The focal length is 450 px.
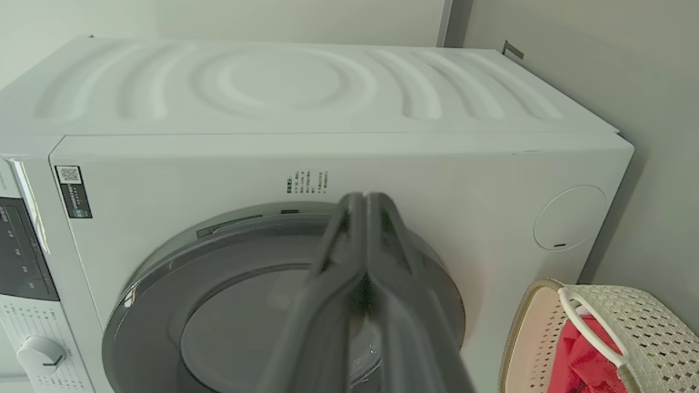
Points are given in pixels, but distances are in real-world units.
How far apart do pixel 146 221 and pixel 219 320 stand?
0.18 meters

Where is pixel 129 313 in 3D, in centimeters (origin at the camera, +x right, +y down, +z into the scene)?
(-24.4, 12.9, 49.4)

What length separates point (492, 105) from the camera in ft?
2.07

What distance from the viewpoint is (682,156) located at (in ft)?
1.70

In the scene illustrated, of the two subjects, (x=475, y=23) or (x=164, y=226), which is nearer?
(x=164, y=226)

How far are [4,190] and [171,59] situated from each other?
310 mm

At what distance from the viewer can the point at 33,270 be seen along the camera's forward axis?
0.49 metres

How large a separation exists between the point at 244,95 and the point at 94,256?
258mm

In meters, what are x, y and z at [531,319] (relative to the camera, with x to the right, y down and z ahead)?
(0.237, 0.161, 0.585)

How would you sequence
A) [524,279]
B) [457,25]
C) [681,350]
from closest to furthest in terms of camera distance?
[681,350] < [524,279] < [457,25]

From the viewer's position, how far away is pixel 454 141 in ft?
1.72

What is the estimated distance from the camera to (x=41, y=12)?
0.86 meters

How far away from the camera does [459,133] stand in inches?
21.55

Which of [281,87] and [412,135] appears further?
[281,87]

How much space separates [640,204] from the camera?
1.890ft

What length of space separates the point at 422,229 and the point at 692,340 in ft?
1.01

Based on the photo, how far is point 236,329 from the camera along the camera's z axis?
618 mm
